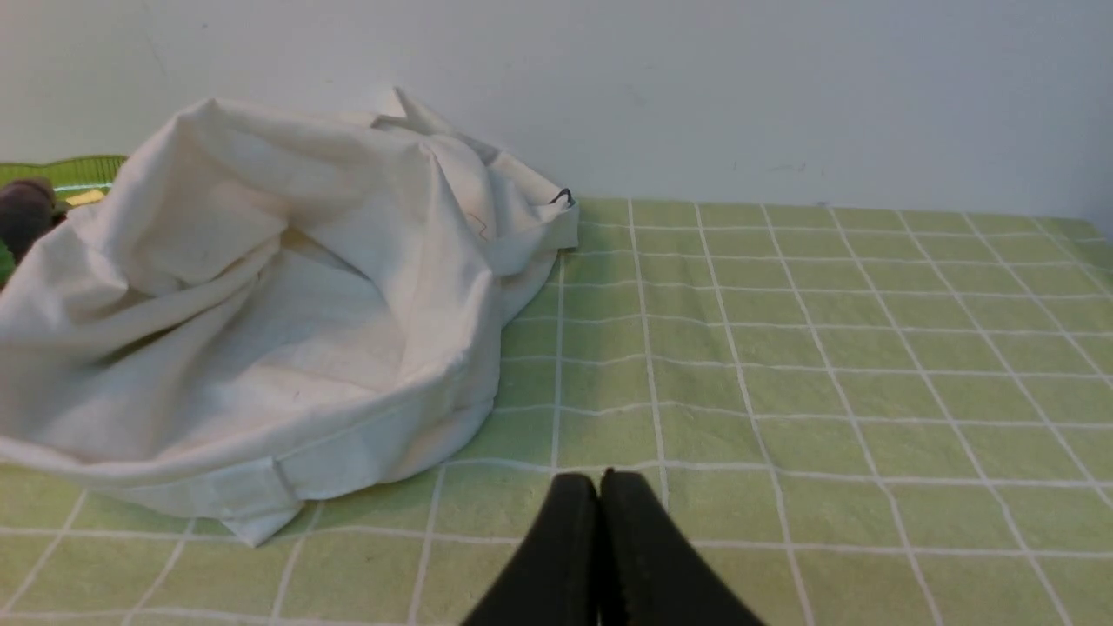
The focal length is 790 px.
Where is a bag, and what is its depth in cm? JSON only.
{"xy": [256, 309], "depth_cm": 38.9}
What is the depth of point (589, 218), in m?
0.522
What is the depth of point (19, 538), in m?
0.297
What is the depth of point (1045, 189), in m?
0.525
